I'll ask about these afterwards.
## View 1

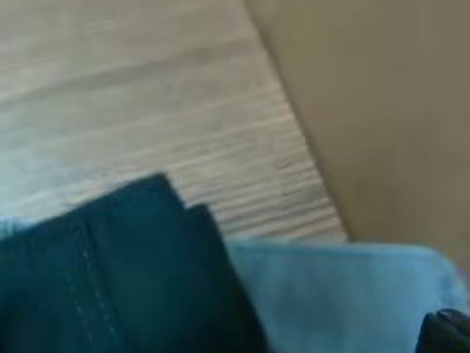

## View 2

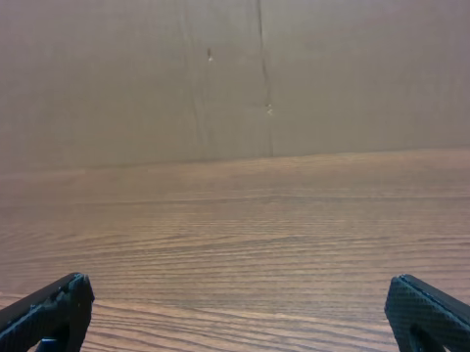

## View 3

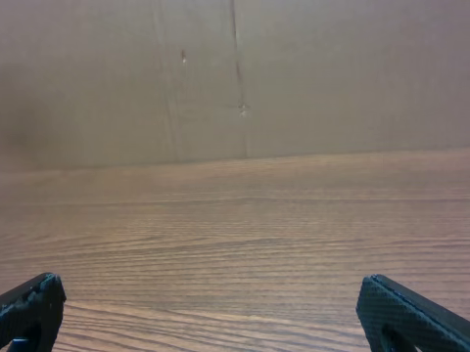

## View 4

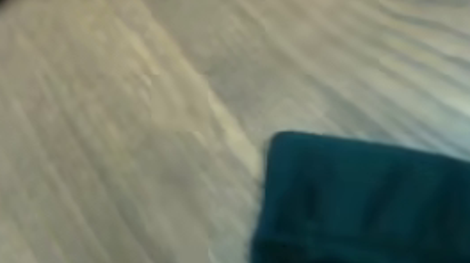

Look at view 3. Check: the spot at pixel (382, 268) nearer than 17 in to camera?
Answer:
yes
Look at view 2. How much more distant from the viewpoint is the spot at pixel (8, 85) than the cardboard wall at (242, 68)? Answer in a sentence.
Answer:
The difference in camera distance, the spot at pixel (8, 85) minus the cardboard wall at (242, 68), is 4.7 in.
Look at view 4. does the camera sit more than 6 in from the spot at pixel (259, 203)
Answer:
yes
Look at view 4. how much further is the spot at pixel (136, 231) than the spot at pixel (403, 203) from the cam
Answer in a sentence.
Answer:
Depth-wise, the spot at pixel (136, 231) exceeds the spot at pixel (403, 203) by 2.0 in.
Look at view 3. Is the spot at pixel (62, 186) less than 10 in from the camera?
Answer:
no
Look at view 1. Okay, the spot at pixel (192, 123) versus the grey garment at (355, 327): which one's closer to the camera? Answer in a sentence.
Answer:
Measured from the camera, the closer of the spot at pixel (192, 123) and the grey garment at (355, 327) is the grey garment at (355, 327).
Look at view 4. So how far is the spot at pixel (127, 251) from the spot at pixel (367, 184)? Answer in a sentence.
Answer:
The estimated distance from the spot at pixel (367, 184) to the spot at pixel (127, 251) is 5.0 in.
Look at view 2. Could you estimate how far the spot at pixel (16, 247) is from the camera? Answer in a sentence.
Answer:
The z-distance from the camera to the spot at pixel (16, 247) is 19.2 in.
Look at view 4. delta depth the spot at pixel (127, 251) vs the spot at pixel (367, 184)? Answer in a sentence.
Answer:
The front-to-back separation from the spot at pixel (367, 184) back to the spot at pixel (127, 251) is 1.6 in.
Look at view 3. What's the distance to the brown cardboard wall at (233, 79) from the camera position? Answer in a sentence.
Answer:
The brown cardboard wall at (233, 79) has a depth from the camera of 23.0 in.
